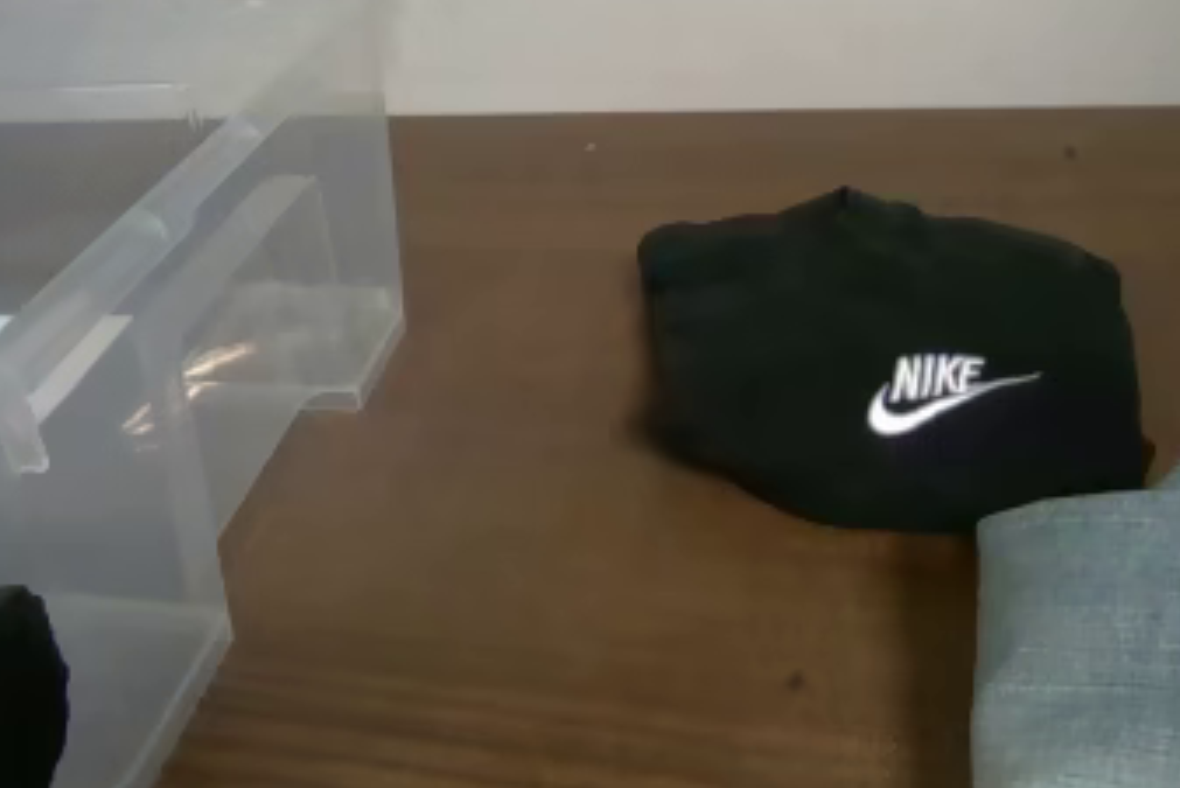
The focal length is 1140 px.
Question: What's the minimum gripper opening that fits around the black garment at <884, 341> in centimeters? Tell me briefly.
Answer: Something like 15.5 centimetres.

Question: Looking at this photo, what's the depth of the black garment at <884, 341> in centimeters? Tell me briefly.
Answer: 36.7 centimetres.

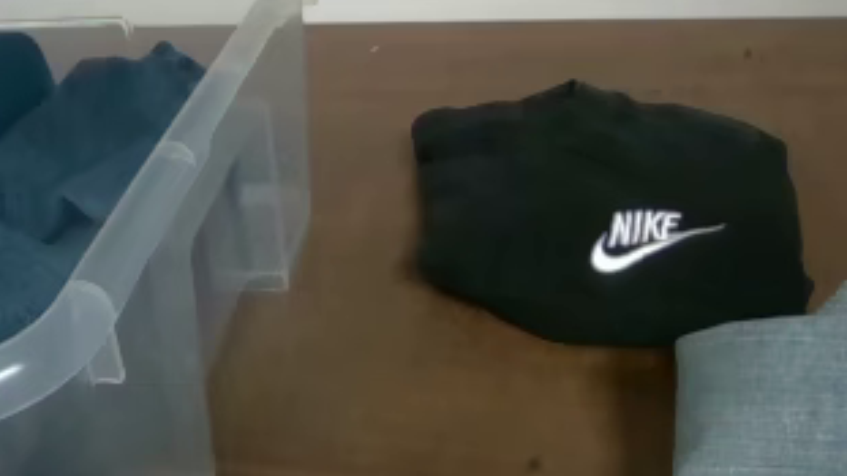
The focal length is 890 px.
Question: What's the minimum gripper opening that fits around the black Nike cap in centimeters? Tell me briefly.
Answer: Something like 15.4 centimetres.

Question: Looking at this photo, what's the depth of the black Nike cap in centimeters? Tell me briefly.
Answer: 35.3 centimetres.

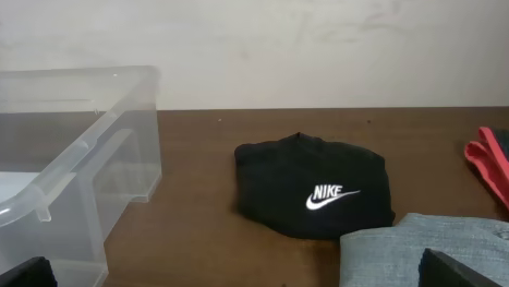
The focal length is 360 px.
Question: Looking at this photo, what's the depth of the black Nike cap in centimeters? Tell me briefly.
Answer: 35.6 centimetres.

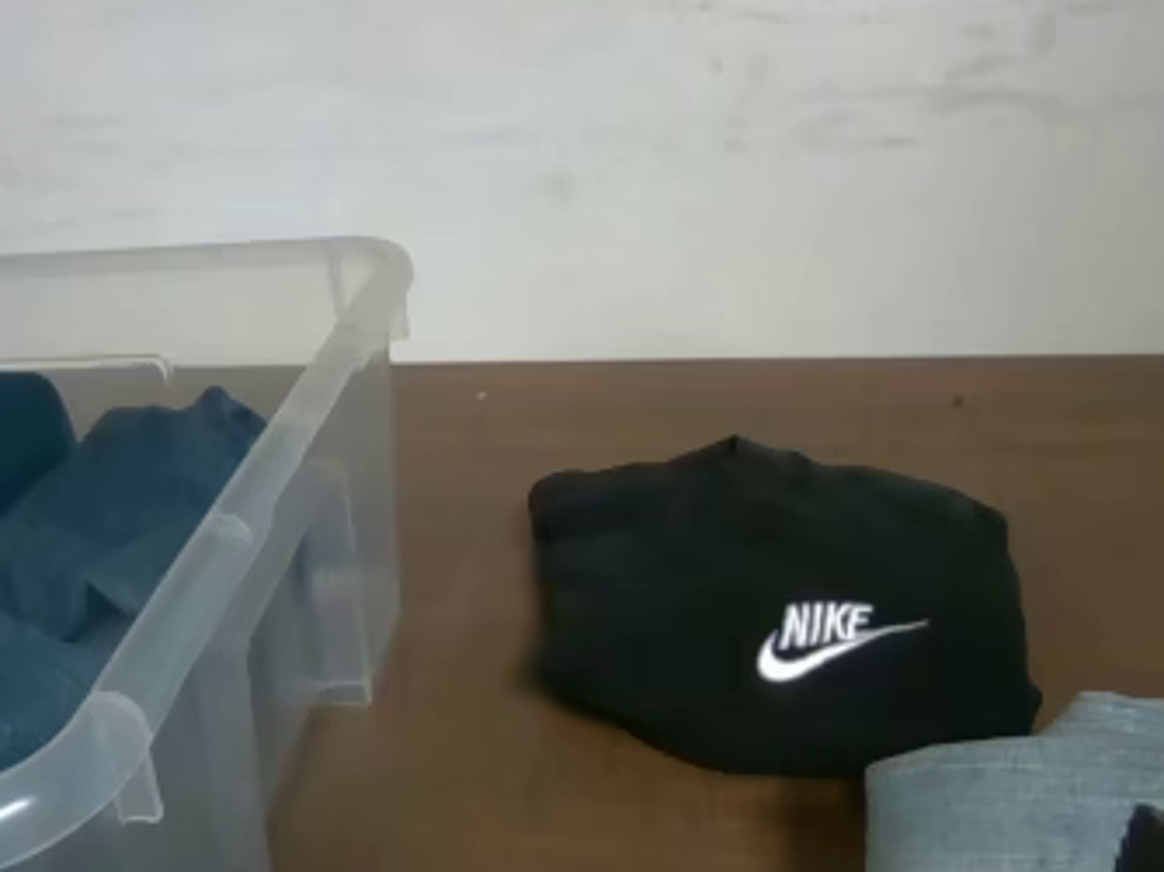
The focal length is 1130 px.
Question: Looking at this photo, what's the depth of the black garment at <773, 588> in centimeters? Tell me briefly.
Answer: 36.6 centimetres.

